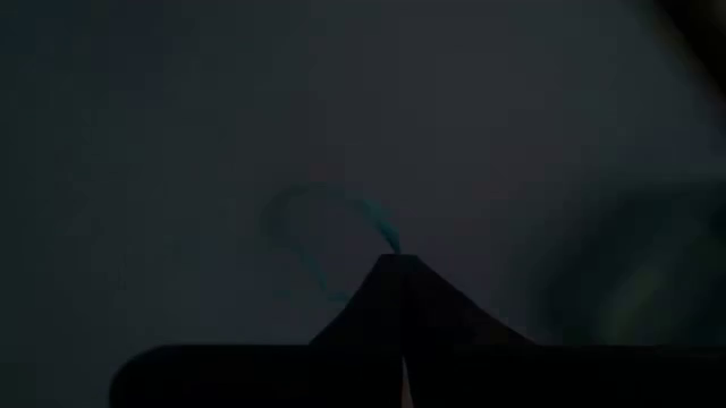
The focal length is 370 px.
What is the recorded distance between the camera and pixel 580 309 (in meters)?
0.264

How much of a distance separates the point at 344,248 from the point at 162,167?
117mm

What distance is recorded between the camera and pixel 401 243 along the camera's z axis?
23.9 cm

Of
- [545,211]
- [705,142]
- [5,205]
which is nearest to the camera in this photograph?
[5,205]

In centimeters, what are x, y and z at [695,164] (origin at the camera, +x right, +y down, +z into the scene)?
(25.4, -3.2, 28.1)

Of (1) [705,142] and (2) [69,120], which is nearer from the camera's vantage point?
(2) [69,120]

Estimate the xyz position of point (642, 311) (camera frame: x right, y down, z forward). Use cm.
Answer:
(20.6, 7.8, 27.2)

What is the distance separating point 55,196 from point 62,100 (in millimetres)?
54

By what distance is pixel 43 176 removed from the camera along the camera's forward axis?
0.203 metres

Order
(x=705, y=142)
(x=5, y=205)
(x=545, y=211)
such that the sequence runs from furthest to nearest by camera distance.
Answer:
1. (x=705, y=142)
2. (x=545, y=211)
3. (x=5, y=205)

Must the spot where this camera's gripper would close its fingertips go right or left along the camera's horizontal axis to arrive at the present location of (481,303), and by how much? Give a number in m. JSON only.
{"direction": "right", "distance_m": 0.068}

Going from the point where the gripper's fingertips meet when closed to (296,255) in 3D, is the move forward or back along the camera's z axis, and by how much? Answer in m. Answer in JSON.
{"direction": "forward", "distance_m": 0.119}

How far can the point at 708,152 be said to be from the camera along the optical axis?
0.283 meters

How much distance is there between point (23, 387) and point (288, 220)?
17.1cm

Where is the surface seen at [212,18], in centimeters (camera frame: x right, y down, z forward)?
(-9.1, -11.2, 21.7)

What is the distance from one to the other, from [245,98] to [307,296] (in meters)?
0.127

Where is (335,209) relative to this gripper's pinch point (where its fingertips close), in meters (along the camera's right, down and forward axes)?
(-0.030, -0.017, 0.122)

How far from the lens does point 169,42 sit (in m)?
0.213

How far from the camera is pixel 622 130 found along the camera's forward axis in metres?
0.269

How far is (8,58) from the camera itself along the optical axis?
0.200m

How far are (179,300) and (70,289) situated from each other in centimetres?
5.8

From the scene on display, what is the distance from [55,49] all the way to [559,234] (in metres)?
0.333

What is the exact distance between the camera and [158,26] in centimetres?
21.2

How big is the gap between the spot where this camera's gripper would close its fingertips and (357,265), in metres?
0.128

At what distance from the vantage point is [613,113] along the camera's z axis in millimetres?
267

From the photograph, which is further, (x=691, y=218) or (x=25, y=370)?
(x=691, y=218)
